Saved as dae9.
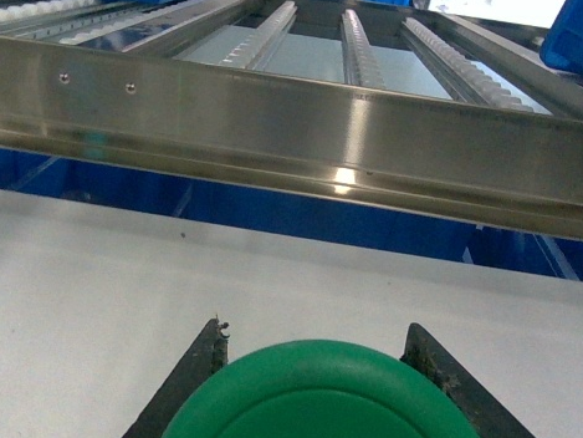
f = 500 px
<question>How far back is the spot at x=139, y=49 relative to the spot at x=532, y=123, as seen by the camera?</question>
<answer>7.9 cm</answer>
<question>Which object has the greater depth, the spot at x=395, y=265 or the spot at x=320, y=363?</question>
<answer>the spot at x=395, y=265</answer>
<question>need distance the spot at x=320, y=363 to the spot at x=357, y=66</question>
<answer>62.8 cm</answer>
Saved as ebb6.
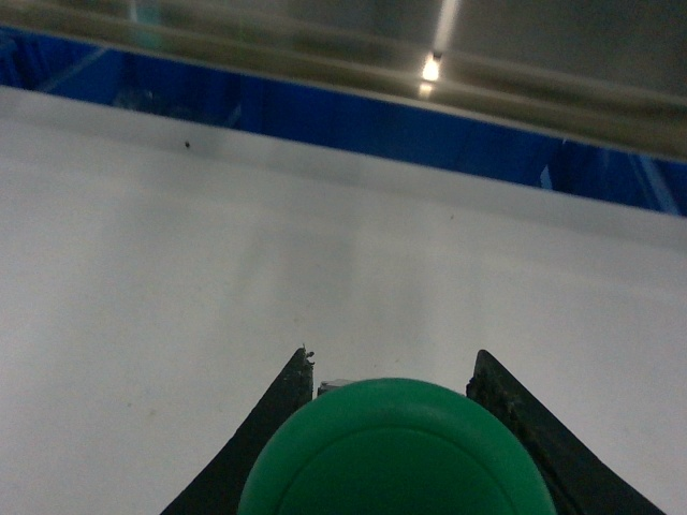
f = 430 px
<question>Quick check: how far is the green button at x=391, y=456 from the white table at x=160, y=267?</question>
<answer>23.8 cm</answer>
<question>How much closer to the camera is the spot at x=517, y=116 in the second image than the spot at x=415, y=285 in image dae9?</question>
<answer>22.1 cm</answer>
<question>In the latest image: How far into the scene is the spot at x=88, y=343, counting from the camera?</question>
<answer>23.1 cm</answer>
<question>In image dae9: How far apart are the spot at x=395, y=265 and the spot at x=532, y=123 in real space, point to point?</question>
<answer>18.1 cm</answer>
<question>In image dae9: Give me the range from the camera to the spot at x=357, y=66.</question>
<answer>65.1 cm</answer>
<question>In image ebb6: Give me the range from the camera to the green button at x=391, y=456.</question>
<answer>6.0 cm</answer>
